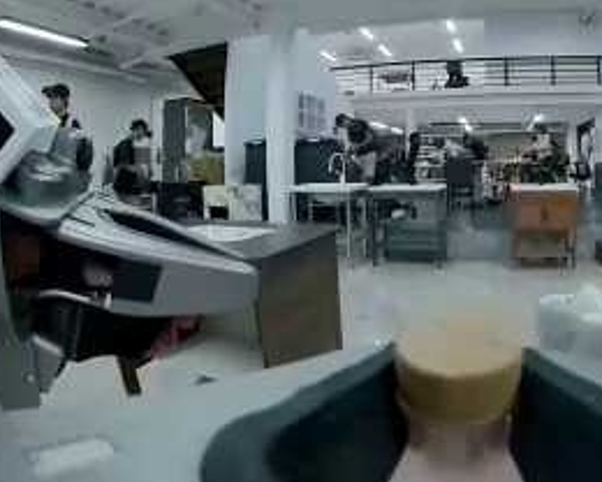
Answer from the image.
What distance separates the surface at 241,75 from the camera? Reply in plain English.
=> About 4.5 meters from the camera.
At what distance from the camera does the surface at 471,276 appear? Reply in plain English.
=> Looks like 2.8 meters.
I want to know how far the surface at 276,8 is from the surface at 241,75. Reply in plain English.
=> It's about 1.0 meters.
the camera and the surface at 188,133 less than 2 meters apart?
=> No
